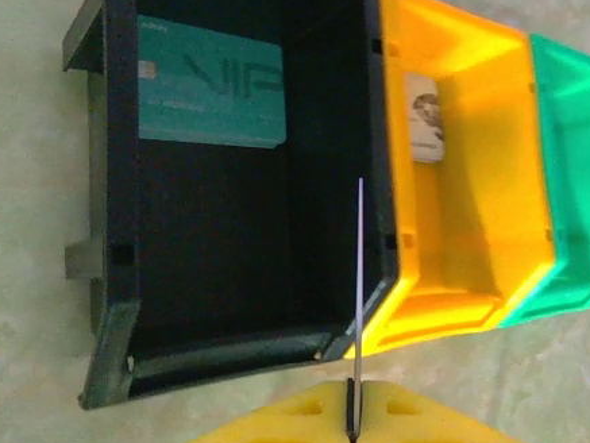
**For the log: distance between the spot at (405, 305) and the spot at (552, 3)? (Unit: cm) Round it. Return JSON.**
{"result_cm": 36}

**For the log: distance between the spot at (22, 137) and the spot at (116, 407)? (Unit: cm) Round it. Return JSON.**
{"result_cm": 12}

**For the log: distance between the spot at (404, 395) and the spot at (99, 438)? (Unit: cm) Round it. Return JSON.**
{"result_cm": 19}

